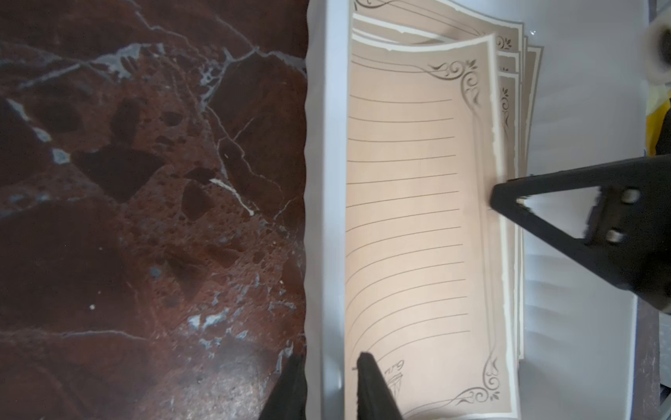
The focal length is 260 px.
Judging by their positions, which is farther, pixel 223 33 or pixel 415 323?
pixel 415 323

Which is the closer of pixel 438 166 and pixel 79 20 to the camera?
pixel 79 20

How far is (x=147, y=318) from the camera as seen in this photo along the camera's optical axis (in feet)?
0.399

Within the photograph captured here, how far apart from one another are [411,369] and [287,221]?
5.06 inches

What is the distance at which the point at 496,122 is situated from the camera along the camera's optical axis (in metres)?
0.203

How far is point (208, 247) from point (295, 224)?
4.7 centimetres

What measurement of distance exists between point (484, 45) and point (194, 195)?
220mm

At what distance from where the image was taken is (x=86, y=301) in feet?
0.369

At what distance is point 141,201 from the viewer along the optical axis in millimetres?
121

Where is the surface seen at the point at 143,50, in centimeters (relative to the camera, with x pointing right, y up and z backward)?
(-8.8, 6.9, -12.1)

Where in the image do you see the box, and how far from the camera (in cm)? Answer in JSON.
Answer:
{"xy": [328, 189], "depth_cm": 8.5}

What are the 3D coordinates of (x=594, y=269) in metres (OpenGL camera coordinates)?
(0.148, -0.032, -0.151)

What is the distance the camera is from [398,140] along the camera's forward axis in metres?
0.172

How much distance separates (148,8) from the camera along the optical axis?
0.122 metres

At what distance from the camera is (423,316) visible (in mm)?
182

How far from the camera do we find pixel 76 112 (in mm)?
111

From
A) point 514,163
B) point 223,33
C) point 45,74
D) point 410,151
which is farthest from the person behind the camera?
point 514,163

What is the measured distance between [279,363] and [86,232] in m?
0.113
